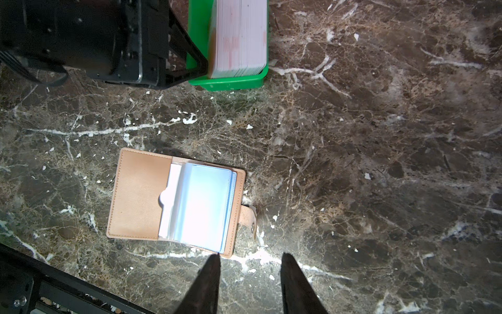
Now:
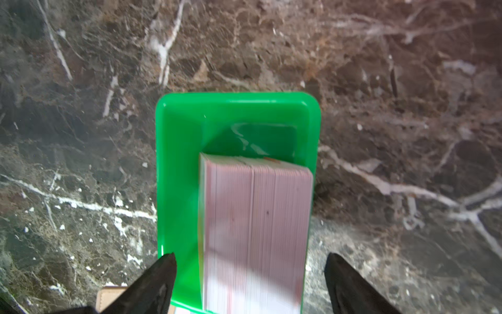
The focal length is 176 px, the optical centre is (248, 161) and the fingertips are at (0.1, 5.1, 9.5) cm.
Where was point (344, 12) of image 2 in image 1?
out of view
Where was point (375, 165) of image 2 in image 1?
[275, 62]
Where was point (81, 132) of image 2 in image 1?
[102, 82]
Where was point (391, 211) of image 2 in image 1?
[286, 82]
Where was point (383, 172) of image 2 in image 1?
[279, 64]
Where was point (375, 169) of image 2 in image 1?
[275, 64]
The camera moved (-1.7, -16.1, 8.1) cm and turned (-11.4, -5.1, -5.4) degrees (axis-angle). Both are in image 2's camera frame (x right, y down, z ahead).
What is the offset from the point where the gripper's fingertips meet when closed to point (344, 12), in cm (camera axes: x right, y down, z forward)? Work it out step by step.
In image 1: out of view, so can't triangulate
Depth by eye ≈ 11.3 cm
Right of the camera ≈ 6.2 cm
Down from the camera ≈ -9.0 cm
Offset = (right, down, depth) - fingertips = (6.2, -9.0, 11.3) - (0.1, 5.1, 9.5) = (6.1, -14.1, 1.8) cm
Between the fingers? no
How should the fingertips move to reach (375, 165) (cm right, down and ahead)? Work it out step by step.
In image 1: (275, 62)
Lens distortion: small, but non-square pixels can throw off triangulation
Depth by eye ≈ 11.7 cm
Right of the camera = (x - centre x) · depth / focal length = (375 - 248) · 11.7 / 176 = 8.4 cm
Down from the camera = (y - centre y) · depth / focal length = (165 - 161) · 11.7 / 176 = 0.3 cm
Offset = (right, down, depth) - fingertips = (8.4, 0.3, 11.7) - (0.1, 5.1, 9.5) = (8.3, -4.8, 2.2) cm
Between the fingers? no
